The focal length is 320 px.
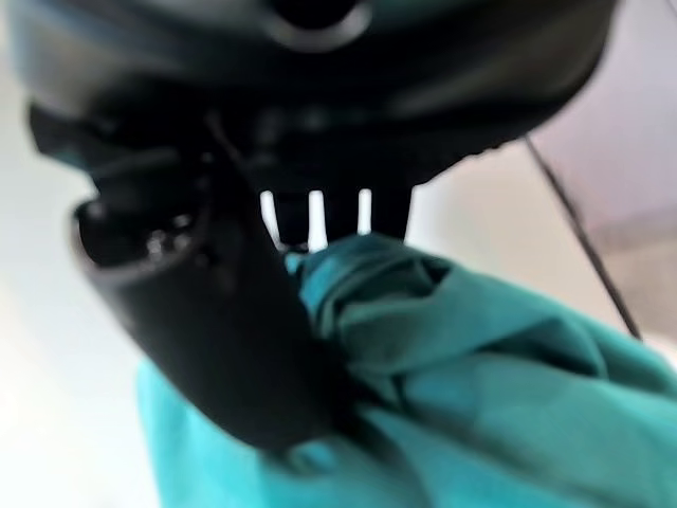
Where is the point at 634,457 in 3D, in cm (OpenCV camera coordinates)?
(6.5, 4.2, 6.8)

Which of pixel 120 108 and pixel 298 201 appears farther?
pixel 298 201

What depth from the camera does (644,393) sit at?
79 millimetres

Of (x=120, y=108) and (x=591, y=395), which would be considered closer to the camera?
(x=120, y=108)

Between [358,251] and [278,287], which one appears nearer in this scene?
[278,287]

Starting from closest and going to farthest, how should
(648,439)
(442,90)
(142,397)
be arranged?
(442,90) → (648,439) → (142,397)

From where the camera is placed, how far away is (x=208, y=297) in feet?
0.203

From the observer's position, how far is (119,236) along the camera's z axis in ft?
0.204

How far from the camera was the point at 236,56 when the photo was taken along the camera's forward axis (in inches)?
1.78

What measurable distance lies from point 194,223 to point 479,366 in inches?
2.96

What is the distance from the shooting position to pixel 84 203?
0.223 ft

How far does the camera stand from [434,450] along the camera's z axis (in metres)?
0.078

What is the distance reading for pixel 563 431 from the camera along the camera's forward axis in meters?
0.074

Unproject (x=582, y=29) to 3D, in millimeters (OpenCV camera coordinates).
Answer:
(33, -32, 42)

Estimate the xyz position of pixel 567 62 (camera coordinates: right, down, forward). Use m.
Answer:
(0.033, -0.029, 0.046)

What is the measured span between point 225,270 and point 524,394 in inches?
3.01

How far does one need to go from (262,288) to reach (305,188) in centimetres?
2.6

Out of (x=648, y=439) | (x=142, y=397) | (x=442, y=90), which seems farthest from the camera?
(x=142, y=397)

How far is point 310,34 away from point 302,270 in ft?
0.234

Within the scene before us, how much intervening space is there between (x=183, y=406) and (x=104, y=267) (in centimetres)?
5.6

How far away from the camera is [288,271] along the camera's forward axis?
0.076m

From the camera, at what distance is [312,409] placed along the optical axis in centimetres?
8.1
